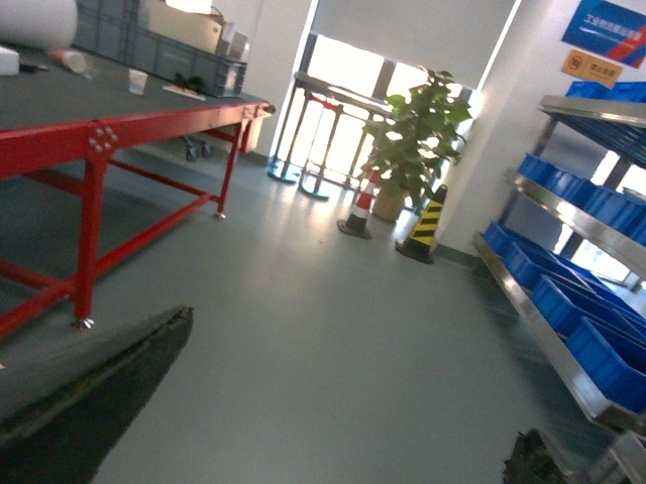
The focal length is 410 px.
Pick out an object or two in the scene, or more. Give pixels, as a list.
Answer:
- potted plant (404,151)

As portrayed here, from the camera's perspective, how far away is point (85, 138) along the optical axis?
3.493 feet

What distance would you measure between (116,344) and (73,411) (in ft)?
0.047

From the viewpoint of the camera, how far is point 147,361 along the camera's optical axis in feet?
0.273

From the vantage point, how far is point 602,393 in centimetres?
165.1

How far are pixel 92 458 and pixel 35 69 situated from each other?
1819 mm

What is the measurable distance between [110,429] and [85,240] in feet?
4.607

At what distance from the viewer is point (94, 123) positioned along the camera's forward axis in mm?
1089

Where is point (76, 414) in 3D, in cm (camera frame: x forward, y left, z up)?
(6.8, 4.4, -2.8)

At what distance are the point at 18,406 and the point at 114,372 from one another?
1.5 centimetres

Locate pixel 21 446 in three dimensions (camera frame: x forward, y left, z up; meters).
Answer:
(0.060, 0.047, -0.030)

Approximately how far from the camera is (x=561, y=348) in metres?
1.953

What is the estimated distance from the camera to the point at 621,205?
204.6 centimetres

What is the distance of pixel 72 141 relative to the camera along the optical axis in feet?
3.361

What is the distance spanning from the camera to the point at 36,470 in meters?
0.065
